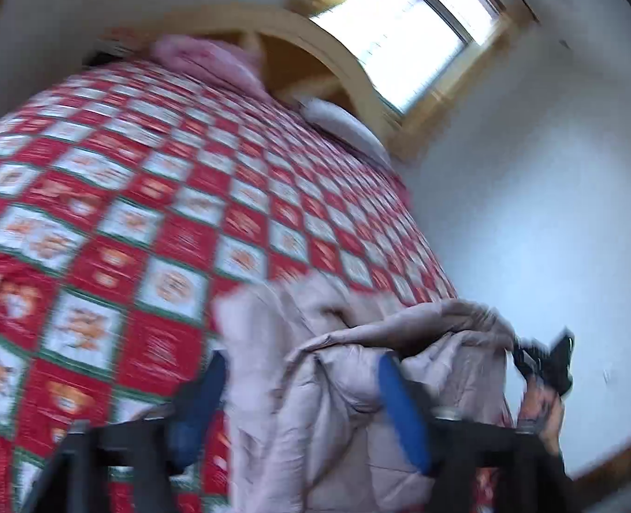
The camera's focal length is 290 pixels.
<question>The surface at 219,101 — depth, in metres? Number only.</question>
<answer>0.939</answer>
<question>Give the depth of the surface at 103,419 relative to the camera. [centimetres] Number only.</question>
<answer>17.5</answer>
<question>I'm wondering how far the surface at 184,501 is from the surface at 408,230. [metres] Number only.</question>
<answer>1.180</answer>
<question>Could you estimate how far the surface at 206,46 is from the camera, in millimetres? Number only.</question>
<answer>967</answer>
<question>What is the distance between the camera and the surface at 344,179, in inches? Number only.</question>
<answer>43.7</answer>
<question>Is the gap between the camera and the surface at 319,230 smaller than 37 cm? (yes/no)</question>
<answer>No</answer>
